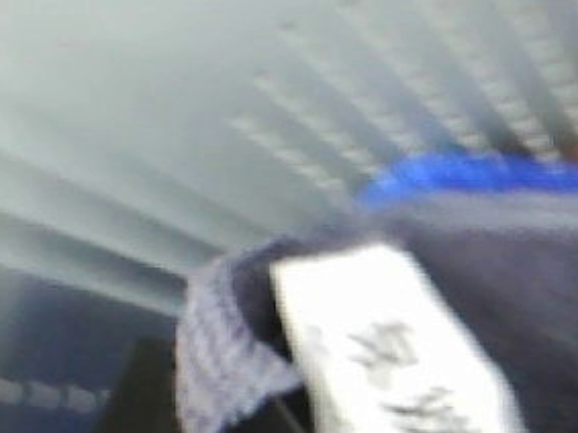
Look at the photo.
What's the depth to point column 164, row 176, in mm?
I'd say 189mm.
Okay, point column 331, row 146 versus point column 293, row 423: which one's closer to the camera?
The closer one is point column 293, row 423.
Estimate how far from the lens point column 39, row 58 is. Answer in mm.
The camera is 145mm from point column 39, row 58.
